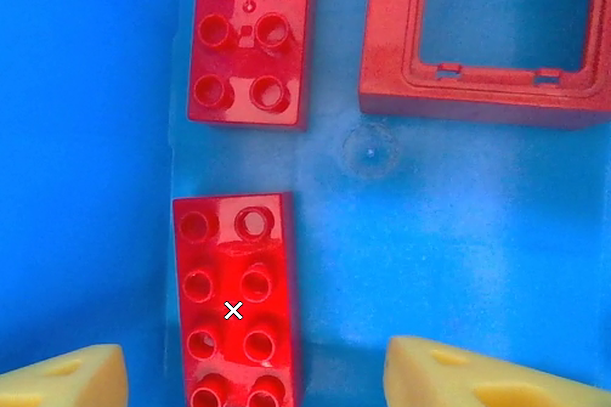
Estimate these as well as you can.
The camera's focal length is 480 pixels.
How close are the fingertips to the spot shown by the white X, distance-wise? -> The spot shown by the white X lies roughly 4.0 cm from the fingertips.
